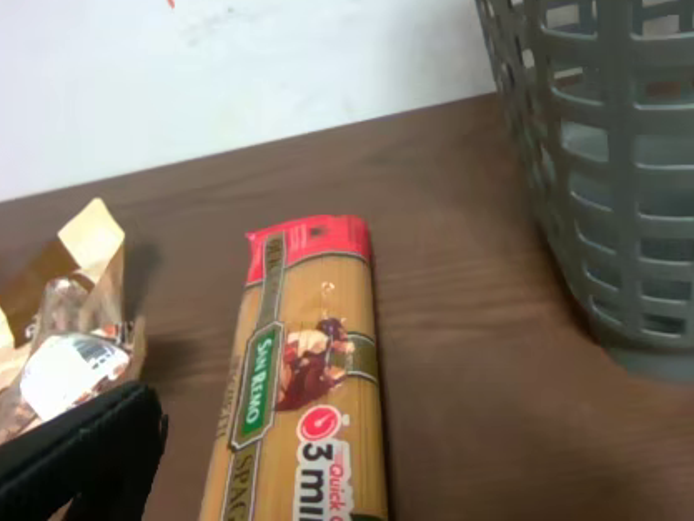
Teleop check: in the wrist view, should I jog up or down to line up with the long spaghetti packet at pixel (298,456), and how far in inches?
Down: 4.8 in.
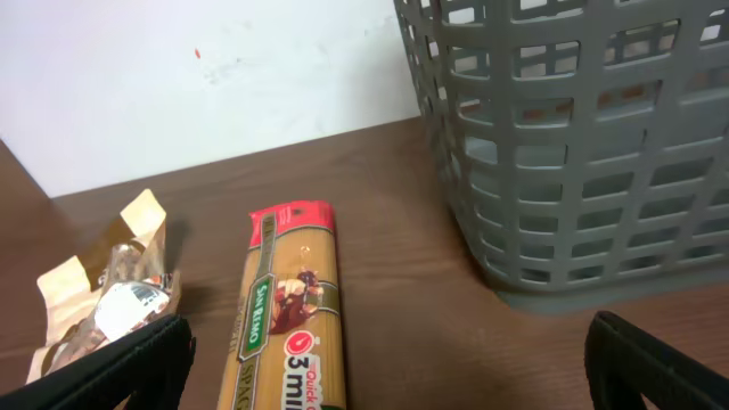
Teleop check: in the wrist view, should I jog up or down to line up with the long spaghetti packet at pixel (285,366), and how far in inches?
Down: 4.8 in.
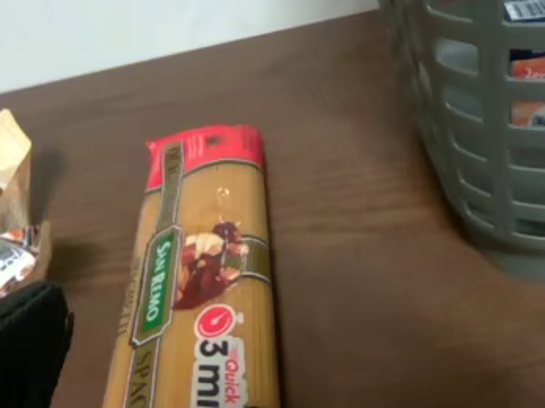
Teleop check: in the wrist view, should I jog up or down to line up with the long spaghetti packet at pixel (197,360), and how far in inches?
Down: 4.8 in.
